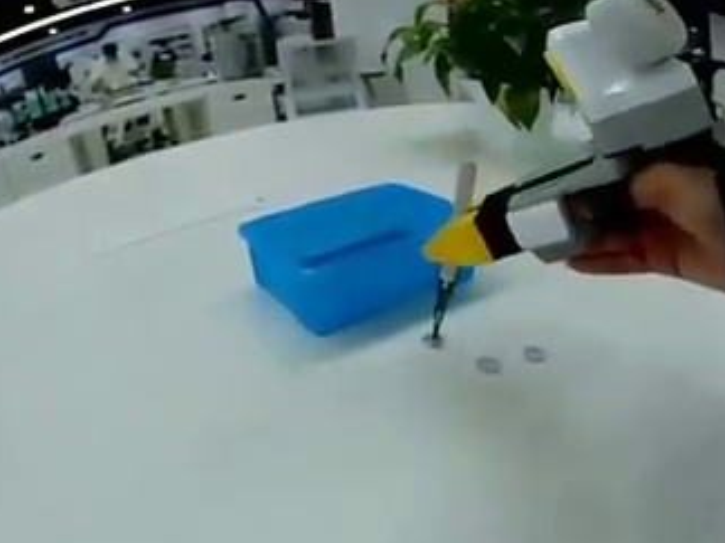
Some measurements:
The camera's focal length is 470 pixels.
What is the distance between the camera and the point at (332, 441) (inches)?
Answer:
9.4
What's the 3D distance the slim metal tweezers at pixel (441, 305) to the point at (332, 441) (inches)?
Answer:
4.6
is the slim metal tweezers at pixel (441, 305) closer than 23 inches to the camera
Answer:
yes
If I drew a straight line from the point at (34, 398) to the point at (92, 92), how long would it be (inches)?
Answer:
212.6
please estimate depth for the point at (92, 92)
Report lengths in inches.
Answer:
174.5
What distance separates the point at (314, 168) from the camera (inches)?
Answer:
27.7
